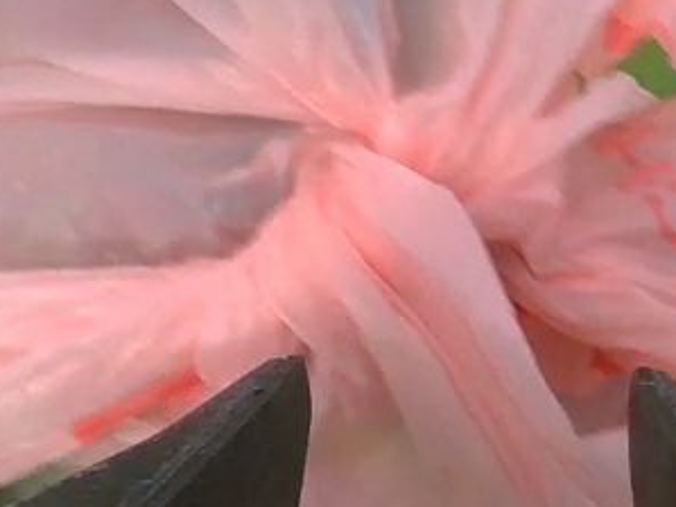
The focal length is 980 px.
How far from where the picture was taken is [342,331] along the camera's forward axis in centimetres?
16.4

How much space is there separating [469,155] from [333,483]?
0.209ft

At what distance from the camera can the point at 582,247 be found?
0.602ft

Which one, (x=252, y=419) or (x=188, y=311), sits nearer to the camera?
(x=252, y=419)

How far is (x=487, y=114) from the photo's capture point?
172mm

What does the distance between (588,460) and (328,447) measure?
46mm

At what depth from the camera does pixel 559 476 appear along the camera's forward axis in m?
0.161

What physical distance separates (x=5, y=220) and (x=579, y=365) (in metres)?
0.119

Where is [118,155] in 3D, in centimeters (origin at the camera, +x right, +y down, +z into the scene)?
(-4.2, -1.9, 20.2)

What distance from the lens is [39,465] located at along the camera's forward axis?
0.185 metres

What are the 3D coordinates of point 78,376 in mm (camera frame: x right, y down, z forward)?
(-43, 21, 176)

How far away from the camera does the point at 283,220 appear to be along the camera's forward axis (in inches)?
6.73

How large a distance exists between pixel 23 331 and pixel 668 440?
0.117 meters

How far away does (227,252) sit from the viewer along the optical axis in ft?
0.627

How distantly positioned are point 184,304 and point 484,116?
0.061 meters

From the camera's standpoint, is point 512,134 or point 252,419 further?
point 512,134

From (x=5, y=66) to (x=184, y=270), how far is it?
0.073 meters

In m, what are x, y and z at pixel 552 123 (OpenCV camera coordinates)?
(0.039, -0.024, 0.174)

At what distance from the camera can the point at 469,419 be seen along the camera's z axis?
0.530 feet

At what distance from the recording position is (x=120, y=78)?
0.201 m
